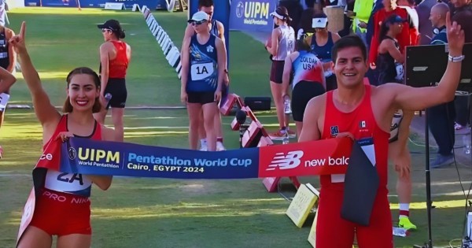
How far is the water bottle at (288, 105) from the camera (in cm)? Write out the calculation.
Edge pixels: (286, 95), (288, 114)
Actual size ≈ 30.9 cm
Apparent size = sqrt((288 - 286)^2 + (114 - 95)^2) = 19 px
Focal length ≈ 850 px
Distance = focal length * actual size / apparent size = 850 * 30.9 / 19 = 1382.4 cm
